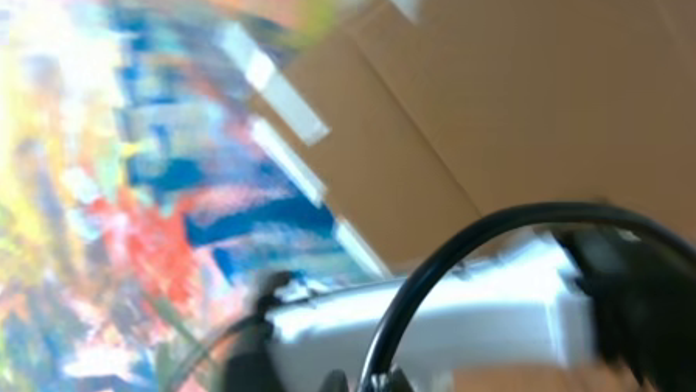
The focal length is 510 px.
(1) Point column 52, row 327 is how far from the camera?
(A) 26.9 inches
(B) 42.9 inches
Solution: B
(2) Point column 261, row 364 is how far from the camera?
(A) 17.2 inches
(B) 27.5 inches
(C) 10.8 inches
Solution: C
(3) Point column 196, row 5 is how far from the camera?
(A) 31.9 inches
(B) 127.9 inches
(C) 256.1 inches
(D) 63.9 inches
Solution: A
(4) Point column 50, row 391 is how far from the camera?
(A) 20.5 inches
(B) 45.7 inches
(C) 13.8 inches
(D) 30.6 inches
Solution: B
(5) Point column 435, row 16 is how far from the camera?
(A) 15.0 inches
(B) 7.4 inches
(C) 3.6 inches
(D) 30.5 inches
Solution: D
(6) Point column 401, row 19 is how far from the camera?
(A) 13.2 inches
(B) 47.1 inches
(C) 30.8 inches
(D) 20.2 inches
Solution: C
